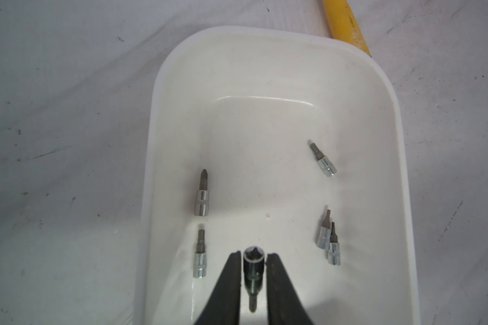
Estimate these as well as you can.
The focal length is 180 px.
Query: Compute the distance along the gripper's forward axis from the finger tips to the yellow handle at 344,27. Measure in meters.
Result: approximately 0.159 meters
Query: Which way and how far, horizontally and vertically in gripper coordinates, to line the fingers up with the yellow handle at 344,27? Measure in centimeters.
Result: 9.0 centimeters right, then 11.7 centimeters up
